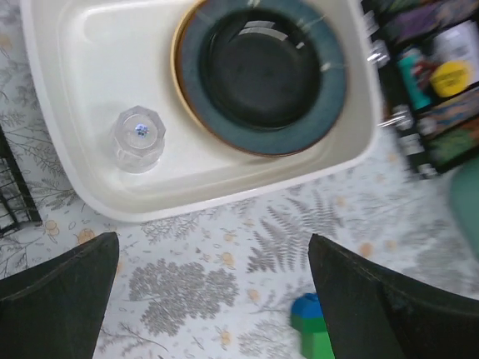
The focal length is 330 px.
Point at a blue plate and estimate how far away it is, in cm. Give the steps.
Pixel: (242, 89)
Edges: (177, 78), (346, 78)
Apparent span = 346 - 177 = 169 px
True span ~ 20.9 cm
Distance = focal length * true span / apparent span = 330 * 20.9 / 169 = 40.8 cm
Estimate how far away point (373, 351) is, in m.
0.089
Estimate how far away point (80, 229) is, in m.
0.356
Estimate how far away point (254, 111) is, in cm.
38.6
